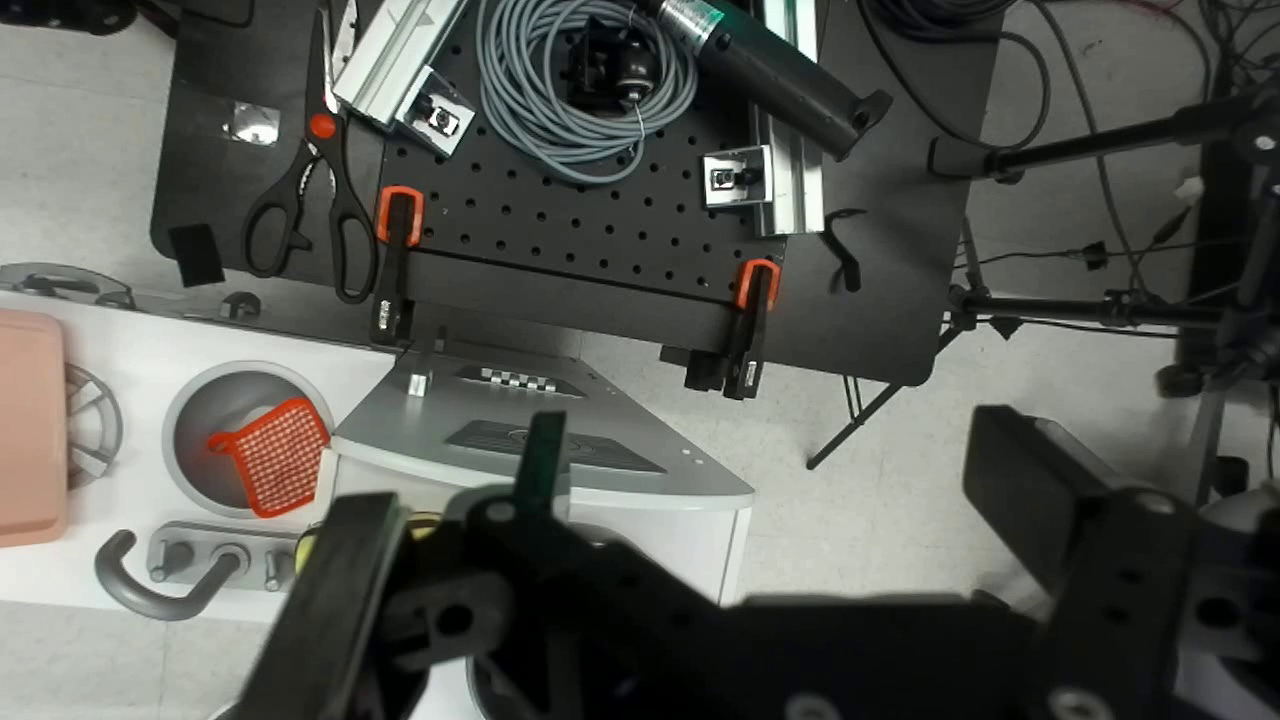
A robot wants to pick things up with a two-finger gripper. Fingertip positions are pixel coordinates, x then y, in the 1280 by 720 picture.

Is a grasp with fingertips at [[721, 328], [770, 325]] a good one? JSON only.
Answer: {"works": true}

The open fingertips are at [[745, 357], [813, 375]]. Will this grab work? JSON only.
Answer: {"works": false, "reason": "finger_hits_object"}

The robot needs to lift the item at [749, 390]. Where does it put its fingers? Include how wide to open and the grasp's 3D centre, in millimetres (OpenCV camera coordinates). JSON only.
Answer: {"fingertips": [[723, 323], [769, 335]], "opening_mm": 37, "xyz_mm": [83, -23, 559]}

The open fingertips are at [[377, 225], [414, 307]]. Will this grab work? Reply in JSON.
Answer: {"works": false, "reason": "slips"}

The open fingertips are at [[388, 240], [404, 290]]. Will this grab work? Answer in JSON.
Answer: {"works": false, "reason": "too_narrow"}

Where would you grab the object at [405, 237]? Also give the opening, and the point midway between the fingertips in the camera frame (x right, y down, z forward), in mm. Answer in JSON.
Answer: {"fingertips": [[369, 262], [423, 268]], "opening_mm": 36, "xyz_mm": [-168, -65, 510]}

